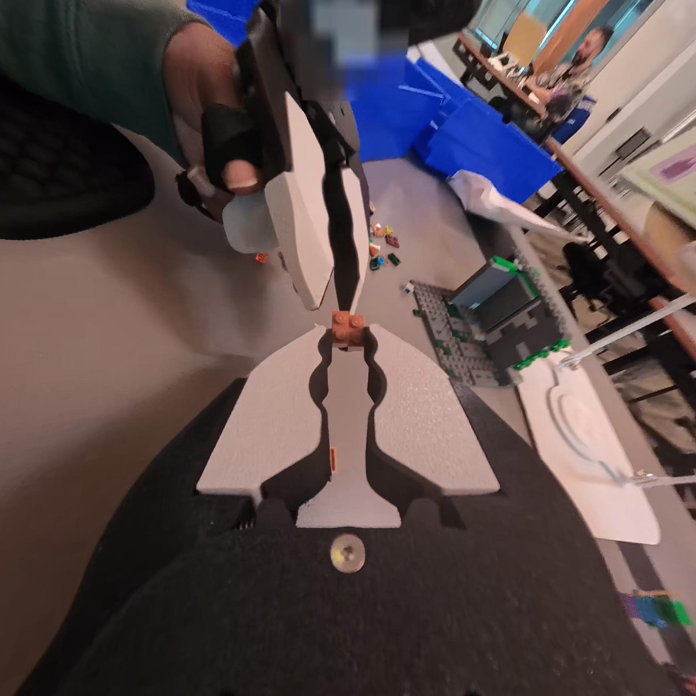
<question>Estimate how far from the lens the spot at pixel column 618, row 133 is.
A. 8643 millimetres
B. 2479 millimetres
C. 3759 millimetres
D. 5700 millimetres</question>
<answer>C. 3759 millimetres</answer>
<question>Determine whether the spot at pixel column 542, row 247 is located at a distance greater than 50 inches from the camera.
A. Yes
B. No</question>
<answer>A. Yes</answer>
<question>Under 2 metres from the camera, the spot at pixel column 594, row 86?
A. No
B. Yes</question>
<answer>A. No</answer>
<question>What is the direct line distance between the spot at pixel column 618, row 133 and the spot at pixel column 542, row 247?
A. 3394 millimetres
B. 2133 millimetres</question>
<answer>B. 2133 millimetres</answer>
